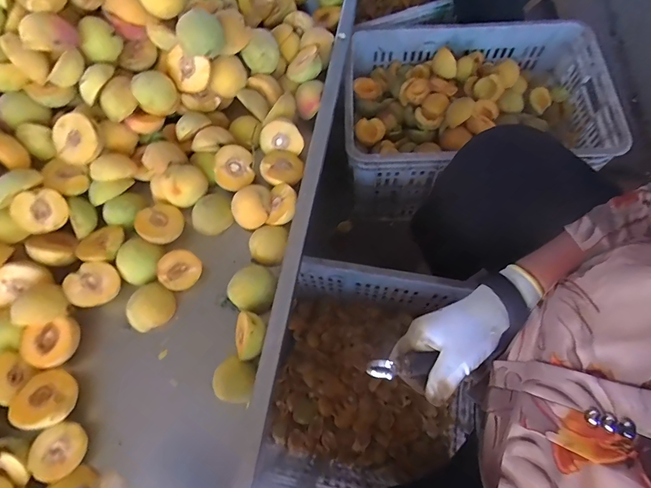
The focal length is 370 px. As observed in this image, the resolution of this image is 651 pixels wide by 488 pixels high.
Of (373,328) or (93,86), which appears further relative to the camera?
(373,328)

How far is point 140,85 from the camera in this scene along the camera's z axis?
1.671ft

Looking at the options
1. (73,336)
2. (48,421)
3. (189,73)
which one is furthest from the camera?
(189,73)

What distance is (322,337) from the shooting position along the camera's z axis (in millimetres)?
837

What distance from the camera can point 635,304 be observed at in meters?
0.25

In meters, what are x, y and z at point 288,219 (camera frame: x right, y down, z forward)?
(-0.050, -0.034, 0.505)

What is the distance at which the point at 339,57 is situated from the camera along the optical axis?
1.987 feet

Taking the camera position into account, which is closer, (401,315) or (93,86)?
(93,86)

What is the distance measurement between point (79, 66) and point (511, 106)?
77.7 centimetres

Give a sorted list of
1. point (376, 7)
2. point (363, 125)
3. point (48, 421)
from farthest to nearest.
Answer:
point (376, 7)
point (363, 125)
point (48, 421)

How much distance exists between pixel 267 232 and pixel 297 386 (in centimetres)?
42.6

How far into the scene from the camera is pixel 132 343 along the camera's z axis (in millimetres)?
537

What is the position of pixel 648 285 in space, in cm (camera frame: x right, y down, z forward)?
(21.1, 2.7, 23.9)

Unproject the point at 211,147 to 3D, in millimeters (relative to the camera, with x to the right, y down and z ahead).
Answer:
(-162, -137, 529)

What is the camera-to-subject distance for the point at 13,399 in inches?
17.23

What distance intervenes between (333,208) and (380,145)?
0.21 m

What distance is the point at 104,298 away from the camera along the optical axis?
484 mm

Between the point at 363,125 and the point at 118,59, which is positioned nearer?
the point at 118,59

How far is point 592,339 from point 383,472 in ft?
1.84

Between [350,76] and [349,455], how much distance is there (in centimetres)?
77.3

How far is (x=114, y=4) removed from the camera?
51.0 cm

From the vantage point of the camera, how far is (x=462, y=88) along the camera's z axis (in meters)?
0.84

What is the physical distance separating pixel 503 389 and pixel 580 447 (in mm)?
107
